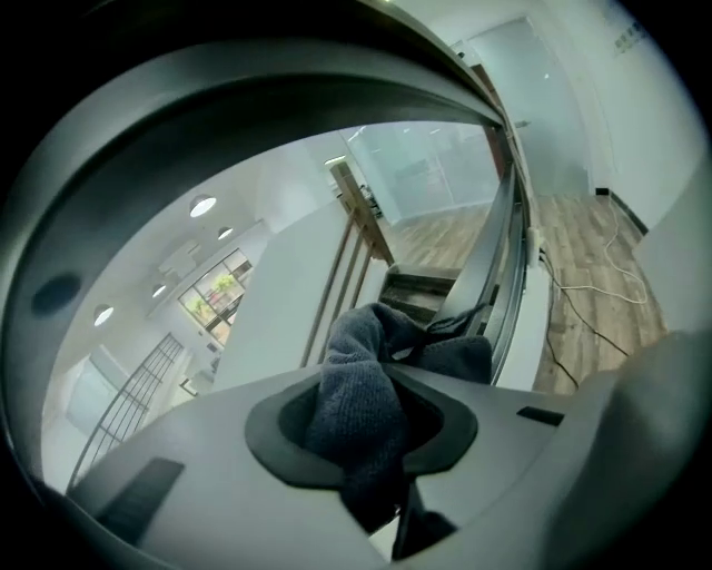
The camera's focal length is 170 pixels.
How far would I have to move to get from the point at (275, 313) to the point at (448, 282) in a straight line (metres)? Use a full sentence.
The 3D distance between the point at (275, 313) and the point at (448, 282) comes to 1.49m.
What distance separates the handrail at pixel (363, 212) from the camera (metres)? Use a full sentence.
The camera depth at the handrail at pixel (363, 212) is 1.63m.
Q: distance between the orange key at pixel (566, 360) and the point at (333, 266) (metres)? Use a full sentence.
I can't tell, because I don't see any orange key.
